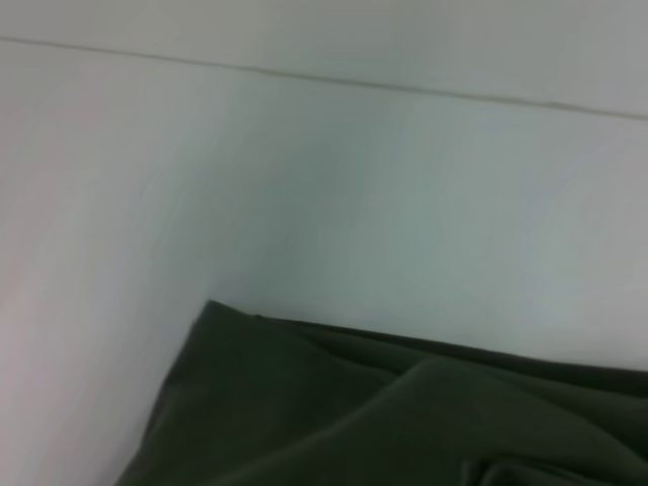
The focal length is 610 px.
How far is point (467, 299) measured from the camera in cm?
29.4

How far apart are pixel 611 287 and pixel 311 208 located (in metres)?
0.159

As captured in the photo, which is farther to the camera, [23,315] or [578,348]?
[23,315]

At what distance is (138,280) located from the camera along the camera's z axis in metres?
0.357

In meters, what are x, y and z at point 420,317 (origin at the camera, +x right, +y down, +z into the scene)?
(0.044, 0.034, 0.296)

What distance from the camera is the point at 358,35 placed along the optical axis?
40.8cm

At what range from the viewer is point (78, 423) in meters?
0.316

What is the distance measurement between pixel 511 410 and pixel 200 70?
1.021 feet

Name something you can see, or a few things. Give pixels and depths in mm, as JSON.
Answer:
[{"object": "shirt", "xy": [385, 415], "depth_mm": 272}]

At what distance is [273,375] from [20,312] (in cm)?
17.9

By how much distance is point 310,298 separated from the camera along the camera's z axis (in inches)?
12.52

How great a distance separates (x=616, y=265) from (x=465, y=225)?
7.2 cm

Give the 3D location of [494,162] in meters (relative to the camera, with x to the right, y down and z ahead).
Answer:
(0.088, -0.045, 0.329)

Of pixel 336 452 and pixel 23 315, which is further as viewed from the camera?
pixel 23 315

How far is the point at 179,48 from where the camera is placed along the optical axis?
17.97 inches

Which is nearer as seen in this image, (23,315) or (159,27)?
(23,315)

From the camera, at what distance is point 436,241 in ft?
1.032

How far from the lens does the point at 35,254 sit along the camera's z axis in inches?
15.58
